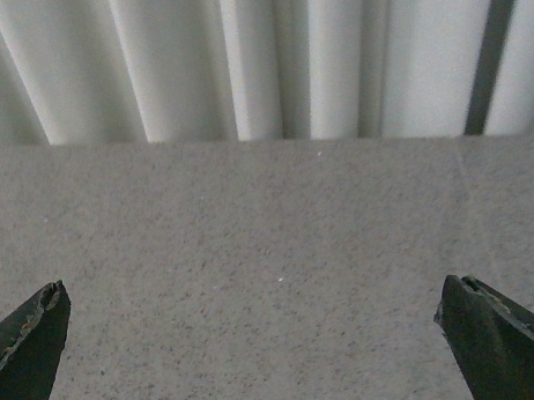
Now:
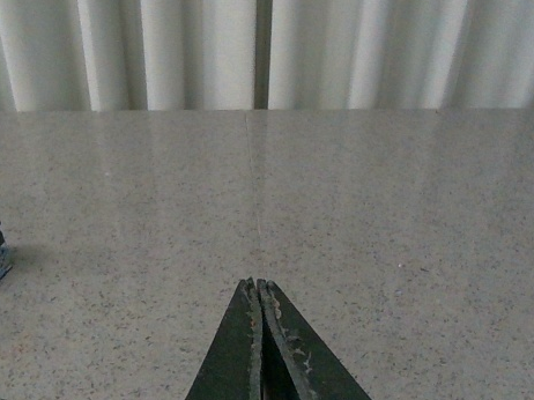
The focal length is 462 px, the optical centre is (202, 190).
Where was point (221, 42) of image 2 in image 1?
[424, 48]
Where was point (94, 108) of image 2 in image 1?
[242, 136]
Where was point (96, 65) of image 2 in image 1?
[245, 86]
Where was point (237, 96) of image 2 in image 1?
[442, 118]
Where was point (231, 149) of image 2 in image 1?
[450, 232]
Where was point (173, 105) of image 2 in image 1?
[345, 130]
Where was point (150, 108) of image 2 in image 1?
[315, 134]
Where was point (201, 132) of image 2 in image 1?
[396, 191]
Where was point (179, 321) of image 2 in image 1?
out of view
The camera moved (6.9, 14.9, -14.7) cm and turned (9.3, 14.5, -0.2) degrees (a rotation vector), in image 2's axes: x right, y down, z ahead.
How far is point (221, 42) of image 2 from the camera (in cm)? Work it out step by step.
Match in image 1: (424, 48)
Lens distortion: small
Without the rotation = (424, 48) rotated by (-9.3, -14.5, 0.2) degrees = (289, 136)
Parallax in y = 136 − 42 = 94 px
Pixels from centre = 136 − 190 = -54 px
Depth = (focal length × move down − pixels from centre × move ahead) / parallax = (462 × 14.9 − (-54) × (-14.7)) / 94 = (6883.8 − 793.8) / 94 = 6090 / 94 = 64.8 cm
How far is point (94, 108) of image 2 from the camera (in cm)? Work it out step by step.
Match in image 1: (242, 136)
Lens distortion: small
Without the rotation = (242, 136) rotated by (-9.3, -14.5, 0.2) degrees = (124, 211)
Parallax in y = 211 − 108 = 103 px
Pixels from centre = 211 − 190 = 21 px
Depth = (focal length × move down − pixels from centre × move ahead) / parallax = (462 × 14.9 − 21 × (-14.7)) / 103 = (6883.8 − (-308.7)) / 103 = 7192.5 / 103 = 69.8 cm
